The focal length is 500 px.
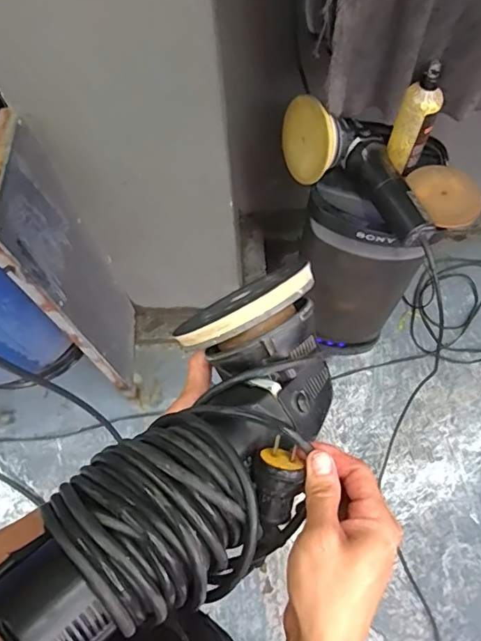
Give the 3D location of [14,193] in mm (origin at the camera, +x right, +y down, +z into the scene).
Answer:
(-307, -173, 705)

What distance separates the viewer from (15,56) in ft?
2.189

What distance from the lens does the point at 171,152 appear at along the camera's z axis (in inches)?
33.77

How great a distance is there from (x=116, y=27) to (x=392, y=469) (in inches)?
43.68

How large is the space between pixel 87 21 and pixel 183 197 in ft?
1.194

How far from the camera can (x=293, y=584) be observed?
27.5 cm

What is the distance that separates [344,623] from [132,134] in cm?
74.1

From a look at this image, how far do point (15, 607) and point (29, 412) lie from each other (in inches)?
43.92

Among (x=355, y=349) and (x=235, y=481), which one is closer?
(x=235, y=481)

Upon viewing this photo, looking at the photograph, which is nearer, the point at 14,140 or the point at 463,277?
the point at 14,140

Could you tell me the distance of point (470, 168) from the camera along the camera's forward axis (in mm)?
1371

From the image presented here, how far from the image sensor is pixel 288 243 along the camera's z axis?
149.6cm

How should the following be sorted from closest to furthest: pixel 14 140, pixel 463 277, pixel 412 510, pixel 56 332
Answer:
pixel 14 140 < pixel 56 332 < pixel 412 510 < pixel 463 277

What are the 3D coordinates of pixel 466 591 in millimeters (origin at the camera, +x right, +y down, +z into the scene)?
(536, 646, 1127)

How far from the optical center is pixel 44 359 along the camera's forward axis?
115.2 cm

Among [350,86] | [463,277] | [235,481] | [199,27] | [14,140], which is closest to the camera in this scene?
[235,481]

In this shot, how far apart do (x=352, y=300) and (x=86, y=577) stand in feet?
3.099

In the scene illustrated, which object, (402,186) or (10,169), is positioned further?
(402,186)

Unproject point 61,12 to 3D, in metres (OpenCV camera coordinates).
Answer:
(-0.214, -0.370, 0.625)

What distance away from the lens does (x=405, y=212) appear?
84.6 cm

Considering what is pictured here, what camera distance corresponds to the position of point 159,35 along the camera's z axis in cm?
64.9

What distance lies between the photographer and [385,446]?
1.256 metres

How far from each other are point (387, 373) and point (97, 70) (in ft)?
3.293
